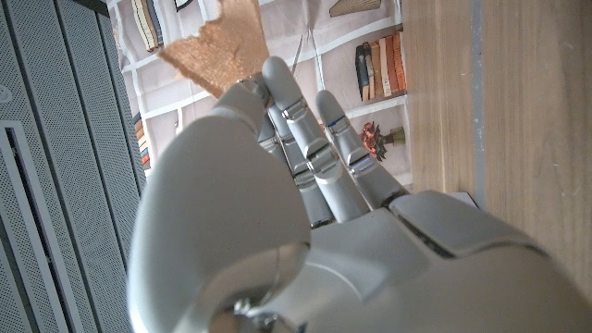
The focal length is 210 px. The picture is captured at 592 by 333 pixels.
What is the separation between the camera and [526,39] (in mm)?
181

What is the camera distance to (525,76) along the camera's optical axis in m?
0.185

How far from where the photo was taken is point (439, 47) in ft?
1.069

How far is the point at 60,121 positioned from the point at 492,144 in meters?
1.592

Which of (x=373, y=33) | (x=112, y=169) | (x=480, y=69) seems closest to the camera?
(x=480, y=69)

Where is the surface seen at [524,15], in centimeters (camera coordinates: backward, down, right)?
(-18.1, -12.7, 20.5)

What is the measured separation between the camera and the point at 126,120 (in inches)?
50.94

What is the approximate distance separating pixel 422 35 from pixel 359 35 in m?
0.156

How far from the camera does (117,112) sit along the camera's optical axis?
4.125 feet

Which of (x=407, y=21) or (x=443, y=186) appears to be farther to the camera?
(x=407, y=21)

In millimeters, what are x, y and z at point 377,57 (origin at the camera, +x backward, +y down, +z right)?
(-498, -254, 209)

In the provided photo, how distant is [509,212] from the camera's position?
0.222m

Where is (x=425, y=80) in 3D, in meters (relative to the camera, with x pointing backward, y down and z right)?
(-0.387, -0.159, 0.253)

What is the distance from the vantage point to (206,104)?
24.41 inches

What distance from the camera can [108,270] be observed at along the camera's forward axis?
3.668ft

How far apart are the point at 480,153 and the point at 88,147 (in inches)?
62.29

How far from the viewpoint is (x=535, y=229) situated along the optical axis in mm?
193

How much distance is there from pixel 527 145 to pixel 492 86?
0.239 ft

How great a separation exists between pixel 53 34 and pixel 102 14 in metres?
0.347

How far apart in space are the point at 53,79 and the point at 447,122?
161.5 centimetres

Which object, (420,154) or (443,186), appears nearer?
(443,186)

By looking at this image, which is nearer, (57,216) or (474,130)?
(474,130)

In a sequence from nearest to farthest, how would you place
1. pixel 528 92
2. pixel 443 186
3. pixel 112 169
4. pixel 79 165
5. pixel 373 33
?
1. pixel 528 92
2. pixel 443 186
3. pixel 373 33
4. pixel 79 165
5. pixel 112 169
